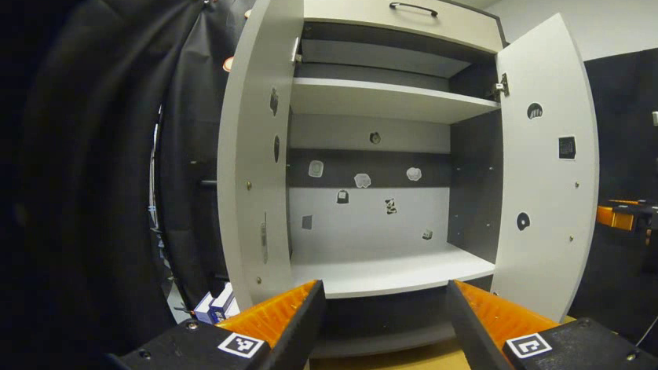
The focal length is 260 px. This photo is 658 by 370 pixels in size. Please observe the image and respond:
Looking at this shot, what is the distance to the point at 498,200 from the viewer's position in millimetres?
479

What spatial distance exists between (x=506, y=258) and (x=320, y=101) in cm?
59.4

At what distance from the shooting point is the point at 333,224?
71.8 centimetres

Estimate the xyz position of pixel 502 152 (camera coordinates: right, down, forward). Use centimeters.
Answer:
(38.5, -8.2, 46.3)

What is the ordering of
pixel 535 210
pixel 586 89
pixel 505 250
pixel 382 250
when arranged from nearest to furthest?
pixel 586 89
pixel 535 210
pixel 505 250
pixel 382 250

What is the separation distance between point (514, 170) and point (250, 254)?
0.51 m

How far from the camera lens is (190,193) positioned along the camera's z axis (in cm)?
70.5

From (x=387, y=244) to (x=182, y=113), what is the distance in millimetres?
791

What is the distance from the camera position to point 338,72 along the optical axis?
0.69m

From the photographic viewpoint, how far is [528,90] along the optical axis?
0.35 meters

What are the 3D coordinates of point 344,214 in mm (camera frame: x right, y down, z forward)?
(42, 95, 719)

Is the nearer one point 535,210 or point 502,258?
point 535,210

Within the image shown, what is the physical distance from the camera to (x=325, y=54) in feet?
1.98

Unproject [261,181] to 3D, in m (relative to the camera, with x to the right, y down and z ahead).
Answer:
(-0.065, -0.004, 0.234)

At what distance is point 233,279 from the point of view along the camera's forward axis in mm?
161

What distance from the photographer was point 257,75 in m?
0.18

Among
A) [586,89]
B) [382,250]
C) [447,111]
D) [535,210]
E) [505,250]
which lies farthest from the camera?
[382,250]

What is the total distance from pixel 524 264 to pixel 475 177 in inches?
11.97

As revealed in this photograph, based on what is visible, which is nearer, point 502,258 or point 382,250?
point 502,258

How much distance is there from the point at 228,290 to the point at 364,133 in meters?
0.63

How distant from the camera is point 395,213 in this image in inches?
28.63

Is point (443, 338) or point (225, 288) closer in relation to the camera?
point (443, 338)

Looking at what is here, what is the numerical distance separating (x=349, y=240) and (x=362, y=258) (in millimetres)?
88
